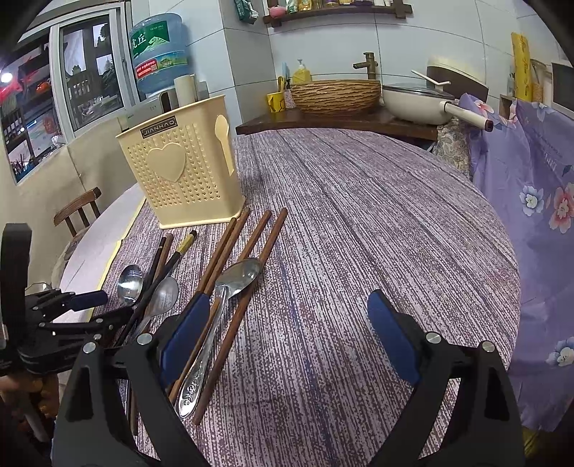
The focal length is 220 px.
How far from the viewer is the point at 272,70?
3.245 feet

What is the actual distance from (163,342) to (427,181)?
375 millimetres

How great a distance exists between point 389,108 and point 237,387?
84.6 cm

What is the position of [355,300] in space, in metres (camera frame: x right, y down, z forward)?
(0.054, 0.055, 0.167)

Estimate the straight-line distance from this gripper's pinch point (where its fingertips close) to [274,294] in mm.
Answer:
58

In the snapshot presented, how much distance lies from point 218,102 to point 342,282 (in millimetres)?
226

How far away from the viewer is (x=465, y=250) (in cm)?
18.0

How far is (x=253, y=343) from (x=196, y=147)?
0.659 ft

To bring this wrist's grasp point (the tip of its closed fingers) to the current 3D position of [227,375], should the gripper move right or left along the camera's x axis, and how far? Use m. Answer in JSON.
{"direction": "left", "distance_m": 0.044}

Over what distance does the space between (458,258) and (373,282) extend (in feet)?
0.33

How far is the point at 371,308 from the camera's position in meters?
0.10

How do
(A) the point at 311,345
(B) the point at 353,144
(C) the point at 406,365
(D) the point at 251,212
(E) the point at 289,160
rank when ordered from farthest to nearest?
(B) the point at 353,144 → (E) the point at 289,160 → (D) the point at 251,212 → (A) the point at 311,345 → (C) the point at 406,365

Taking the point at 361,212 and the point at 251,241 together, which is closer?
the point at 251,241

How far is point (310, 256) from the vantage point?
0.21m

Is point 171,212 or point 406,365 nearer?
point 406,365

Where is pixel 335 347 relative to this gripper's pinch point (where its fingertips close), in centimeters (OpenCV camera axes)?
(3.3, 4.5, 0.9)

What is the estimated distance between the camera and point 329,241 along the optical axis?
0.739 ft

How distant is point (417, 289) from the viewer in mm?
161

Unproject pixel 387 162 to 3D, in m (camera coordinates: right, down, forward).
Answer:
(0.183, -0.126, 0.361)

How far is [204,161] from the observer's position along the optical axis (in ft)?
0.74

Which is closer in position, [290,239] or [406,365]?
[406,365]

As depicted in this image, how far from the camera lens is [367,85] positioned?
625mm

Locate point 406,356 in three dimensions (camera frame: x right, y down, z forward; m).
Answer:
(0.045, 0.047, 0.065)

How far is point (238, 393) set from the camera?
118 mm

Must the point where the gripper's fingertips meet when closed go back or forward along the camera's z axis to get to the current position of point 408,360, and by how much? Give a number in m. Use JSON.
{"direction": "back", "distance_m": 0.066}

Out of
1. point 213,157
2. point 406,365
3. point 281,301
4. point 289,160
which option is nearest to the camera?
point 406,365

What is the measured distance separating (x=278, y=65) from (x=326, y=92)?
58.3cm
